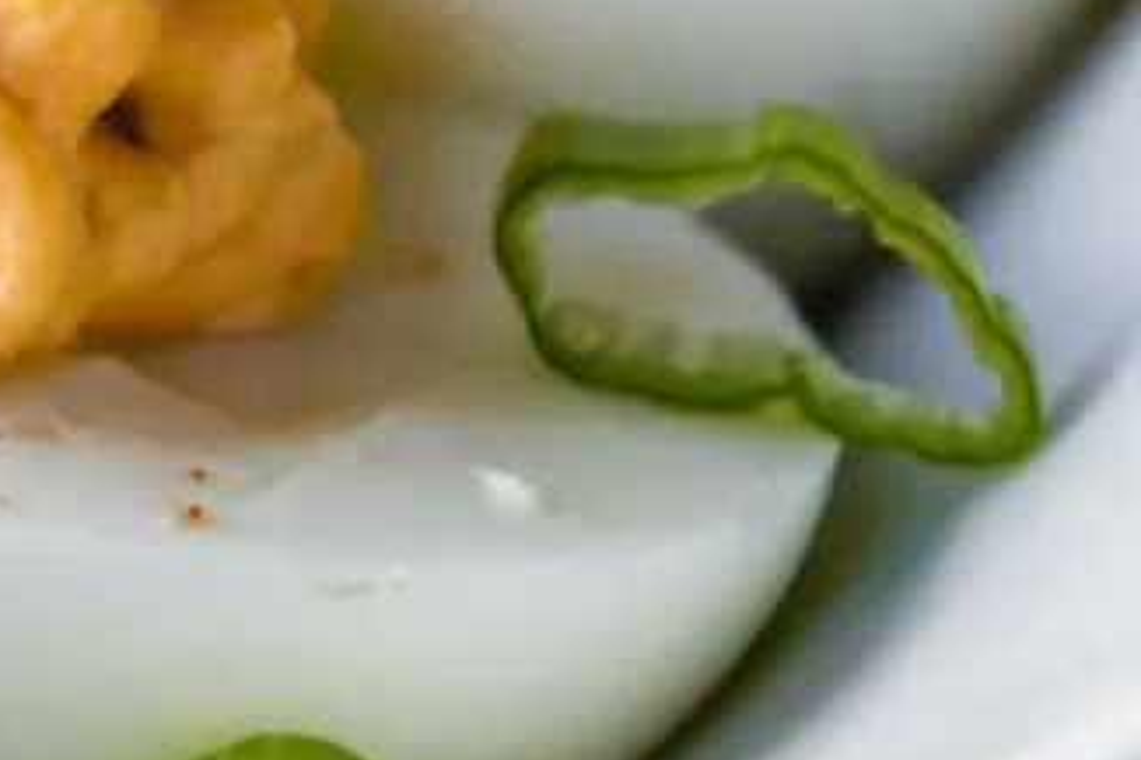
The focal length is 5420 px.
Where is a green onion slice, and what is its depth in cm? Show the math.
Position in the image: (761, 358)
Edge pixels: (502, 183), (1041, 394)
Apparent size = sqrt((1041 - 502)^2 + (394 - 183)^2) = 579 px
True size: about 1.5 cm
Depth = focal length * true size / apparent size = 5420 * 1.5 / 579 = 14.0 cm
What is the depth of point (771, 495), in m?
0.14
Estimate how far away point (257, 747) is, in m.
0.13
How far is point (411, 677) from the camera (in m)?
0.13
